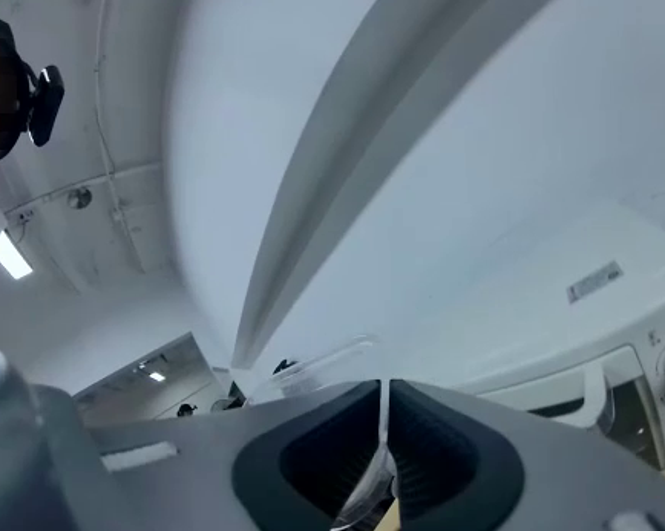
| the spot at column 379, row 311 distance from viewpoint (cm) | 78 |
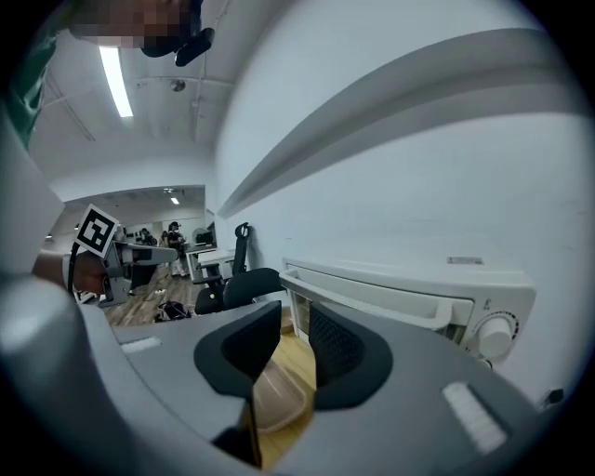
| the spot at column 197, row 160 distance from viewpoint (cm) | 254 |
